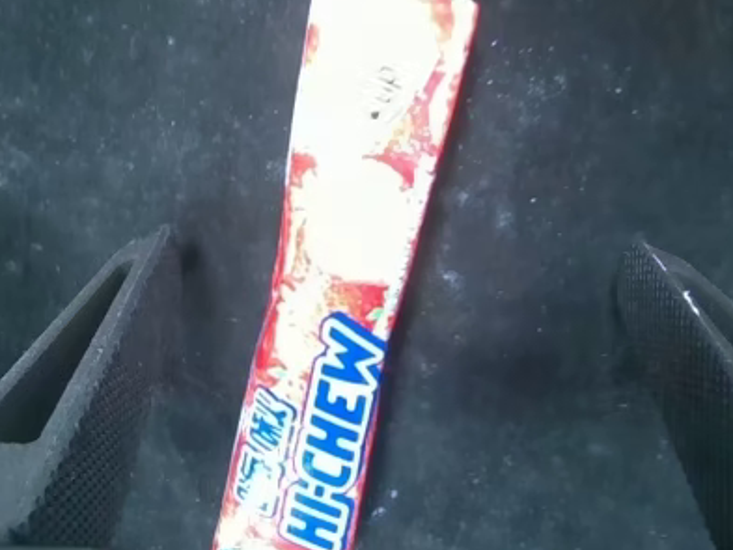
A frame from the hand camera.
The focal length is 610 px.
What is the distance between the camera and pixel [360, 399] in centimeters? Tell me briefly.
The depth of pixel [360, 399] is 11.7 cm.
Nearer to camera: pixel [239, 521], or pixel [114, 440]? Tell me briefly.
Of pixel [239, 521] and pixel [114, 440], the shallower in depth is pixel [114, 440].
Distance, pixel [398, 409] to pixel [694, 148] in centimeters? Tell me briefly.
distance from pixel [398, 409] to pixel [694, 148] is roughly 8.6 cm
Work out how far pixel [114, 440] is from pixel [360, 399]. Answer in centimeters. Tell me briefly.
The estimated distance from pixel [360, 399] to pixel [114, 440] is 4.5 cm.
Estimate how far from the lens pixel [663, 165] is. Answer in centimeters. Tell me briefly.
The estimated depth of pixel [663, 165] from the camera is 13.2 cm.
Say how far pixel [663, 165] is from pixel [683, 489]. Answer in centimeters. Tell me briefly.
Pixel [663, 165] and pixel [683, 489] are 7.8 cm apart.
